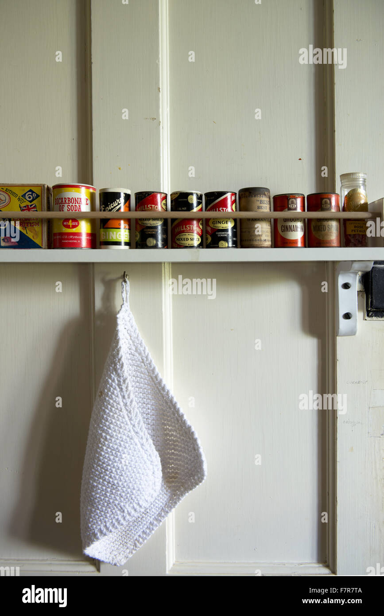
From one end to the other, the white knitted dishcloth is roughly 428 mm.
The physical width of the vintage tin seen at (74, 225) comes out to 58 mm.
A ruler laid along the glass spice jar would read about 109 mm.
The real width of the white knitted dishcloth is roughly 177 mm.
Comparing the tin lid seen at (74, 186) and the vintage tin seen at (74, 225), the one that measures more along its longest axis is the vintage tin.
